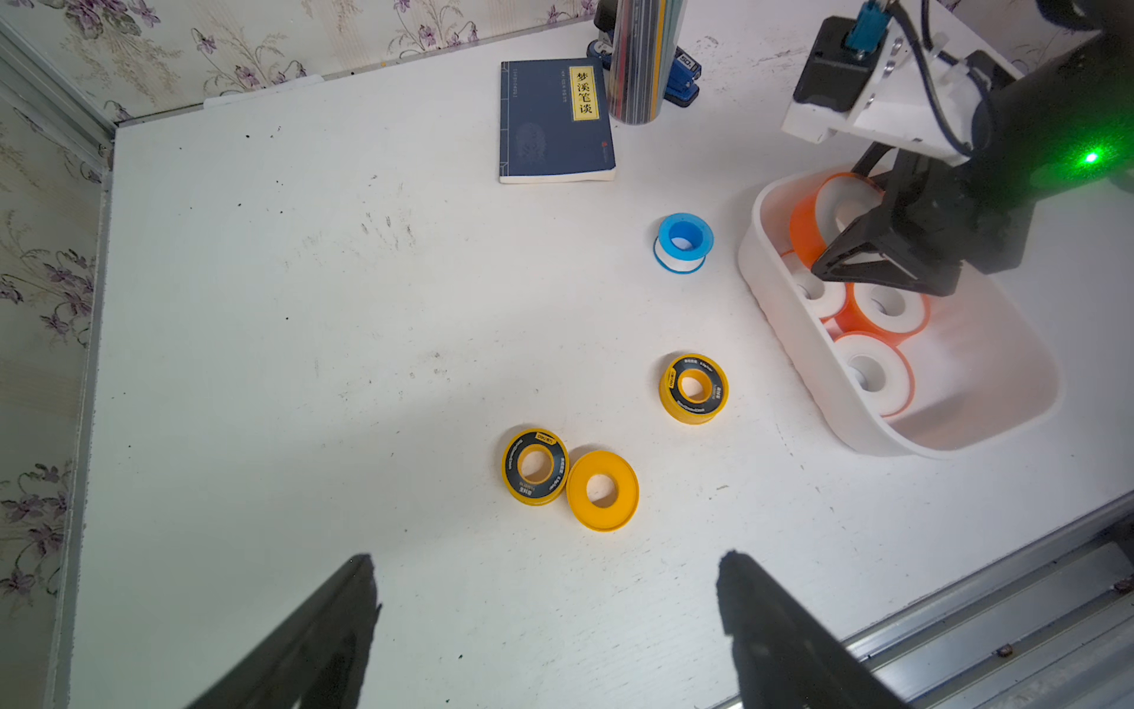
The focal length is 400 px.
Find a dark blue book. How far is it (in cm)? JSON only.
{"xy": [557, 146], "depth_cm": 45.1}
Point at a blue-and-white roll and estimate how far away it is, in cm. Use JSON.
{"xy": [683, 244], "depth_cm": 41.1}
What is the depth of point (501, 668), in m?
0.278
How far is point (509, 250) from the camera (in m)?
0.410
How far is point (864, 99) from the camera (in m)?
0.205
